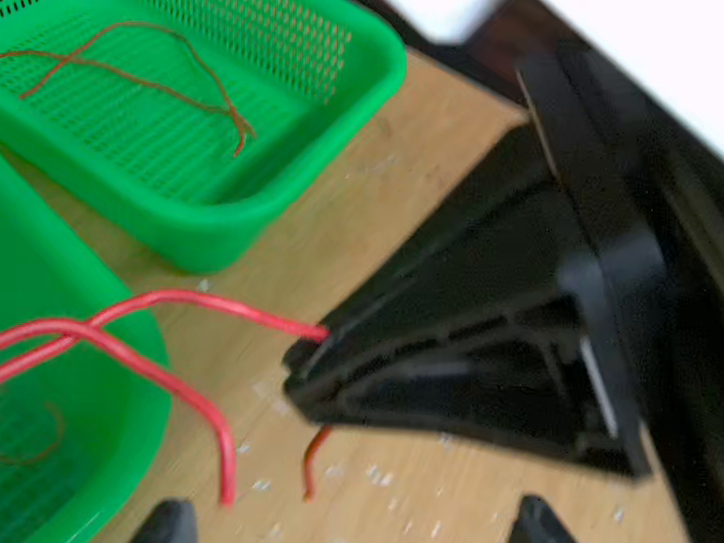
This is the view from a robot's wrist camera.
> Which one is closer up, the point at (6, 252) or the point at (423, 279)?
a. the point at (6, 252)
b. the point at (423, 279)
b.
> i need the depth for the point at (533, 379)
a. 146 millimetres
b. 351 millimetres
c. 226 millimetres
d. 546 millimetres
a.
> i need the depth for the point at (35, 14)
a. 2001 millimetres
b. 542 millimetres
c. 282 millimetres
d. 1042 millimetres
b.
> Guess how far the point at (686, 244) is from the lens.
a. 109 millimetres
b. 187 millimetres
a.
> Could you work out the distance between the point at (533, 379) and the point at (686, 244)?
a. 114 millimetres
b. 74 millimetres
c. 48 millimetres
d. 176 millimetres
c.
> Okay, the point at (508, 208) versus the point at (276, 60): which one's closer to the camera?
a. the point at (508, 208)
b. the point at (276, 60)
a.
> What's the as-the-crow-flies distance from the point at (6, 252) to the point at (423, 279)?
a. 592 millimetres
b. 290 millimetres
b.
> Estimate the distance that separates the point at (35, 14) and the point at (508, 208).
a. 1208 millimetres
b. 569 millimetres
b.
